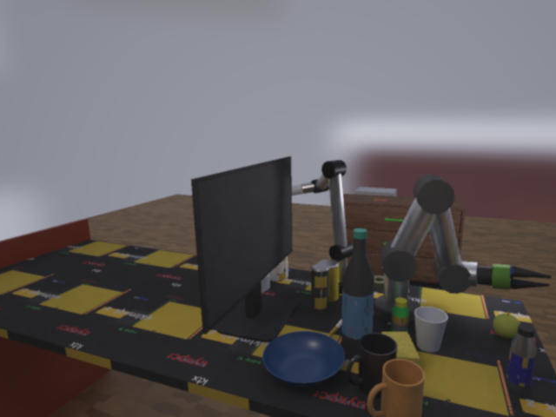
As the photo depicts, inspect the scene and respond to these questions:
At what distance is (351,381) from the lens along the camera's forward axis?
2.329ft

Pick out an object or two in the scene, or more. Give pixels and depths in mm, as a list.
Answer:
- bowl (303,358): 838 mm
- bottle (521,360): 683 mm
- mug (372,361): 694 mm

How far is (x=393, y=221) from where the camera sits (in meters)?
2.143

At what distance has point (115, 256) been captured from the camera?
156.7cm

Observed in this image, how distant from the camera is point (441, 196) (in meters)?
0.870

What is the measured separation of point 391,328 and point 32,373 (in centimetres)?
156.9

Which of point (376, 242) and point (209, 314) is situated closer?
point (209, 314)

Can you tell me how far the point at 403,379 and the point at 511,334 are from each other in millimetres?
387

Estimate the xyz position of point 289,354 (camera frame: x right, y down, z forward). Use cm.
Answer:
(3.0, 34.8, 84.9)

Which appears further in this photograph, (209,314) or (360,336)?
(360,336)

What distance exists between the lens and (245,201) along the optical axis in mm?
892

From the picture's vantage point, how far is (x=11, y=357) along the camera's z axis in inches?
60.79

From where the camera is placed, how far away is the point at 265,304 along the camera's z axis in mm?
1088

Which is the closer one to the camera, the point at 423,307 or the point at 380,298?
the point at 423,307

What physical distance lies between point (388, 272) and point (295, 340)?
0.307 meters

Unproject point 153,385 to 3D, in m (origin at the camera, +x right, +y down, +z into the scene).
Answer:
(-0.625, 0.897, 1.863)

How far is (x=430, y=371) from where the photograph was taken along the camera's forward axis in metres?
0.774

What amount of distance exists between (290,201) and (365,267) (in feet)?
1.450
